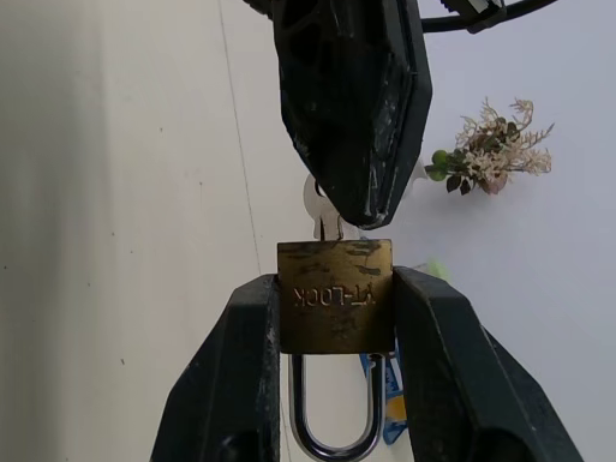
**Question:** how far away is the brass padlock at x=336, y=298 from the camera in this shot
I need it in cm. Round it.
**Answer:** 10 centimeters

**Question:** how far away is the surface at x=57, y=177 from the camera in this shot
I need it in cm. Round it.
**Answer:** 21 centimeters

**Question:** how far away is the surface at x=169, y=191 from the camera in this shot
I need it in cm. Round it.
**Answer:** 29 centimeters

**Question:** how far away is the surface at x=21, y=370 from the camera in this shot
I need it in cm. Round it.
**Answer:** 16 centimeters

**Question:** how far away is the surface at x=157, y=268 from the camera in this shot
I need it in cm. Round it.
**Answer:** 26 centimeters

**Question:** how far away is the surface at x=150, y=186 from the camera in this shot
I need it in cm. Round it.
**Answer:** 28 centimeters

